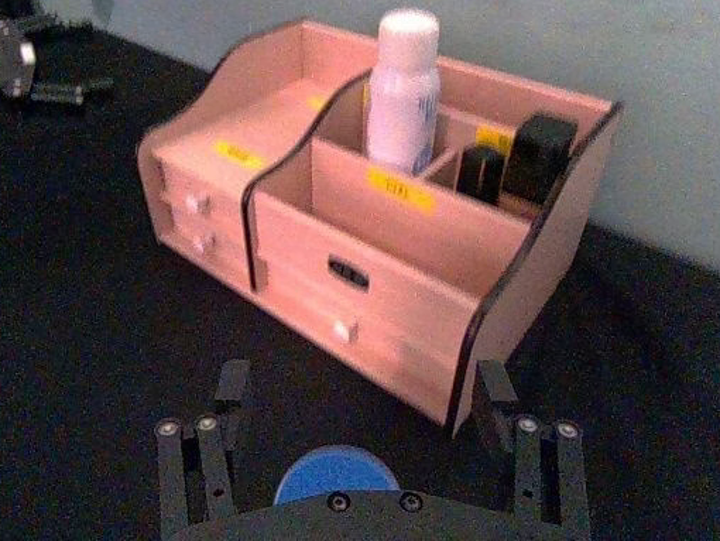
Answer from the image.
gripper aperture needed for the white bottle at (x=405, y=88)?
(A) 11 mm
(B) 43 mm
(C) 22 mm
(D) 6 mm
B
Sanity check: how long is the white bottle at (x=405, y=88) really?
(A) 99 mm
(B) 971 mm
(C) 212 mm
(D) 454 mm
A
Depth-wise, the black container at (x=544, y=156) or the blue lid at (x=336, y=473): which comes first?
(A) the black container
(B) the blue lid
B
